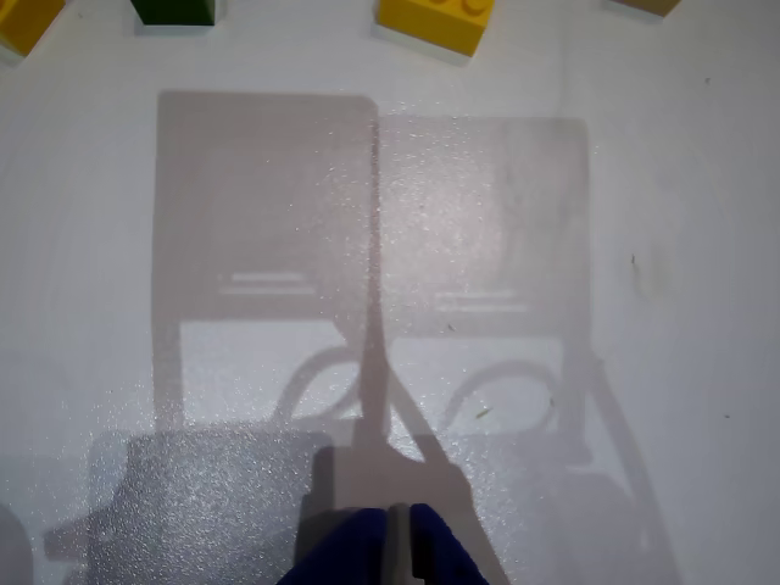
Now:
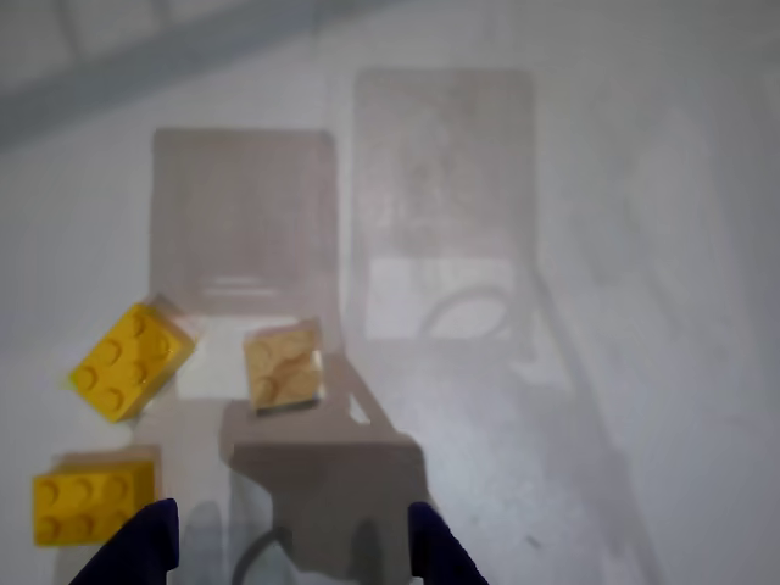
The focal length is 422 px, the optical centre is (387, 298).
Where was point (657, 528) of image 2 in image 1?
out of view
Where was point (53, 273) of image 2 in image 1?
out of view
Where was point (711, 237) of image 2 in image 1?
out of view
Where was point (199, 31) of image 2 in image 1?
out of view
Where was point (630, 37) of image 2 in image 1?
out of view
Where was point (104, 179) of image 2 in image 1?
out of view
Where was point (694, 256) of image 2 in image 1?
out of view
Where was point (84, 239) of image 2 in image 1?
out of view
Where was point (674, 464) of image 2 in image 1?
out of view
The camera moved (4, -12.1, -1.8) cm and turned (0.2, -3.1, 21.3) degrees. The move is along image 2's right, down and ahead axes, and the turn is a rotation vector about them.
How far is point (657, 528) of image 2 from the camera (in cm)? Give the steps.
In image 1: out of view, so can't triangulate
Depth ≈ 10.9 cm
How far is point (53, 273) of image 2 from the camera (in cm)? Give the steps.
In image 1: out of view, so can't triangulate
Depth ≈ 11.4 cm
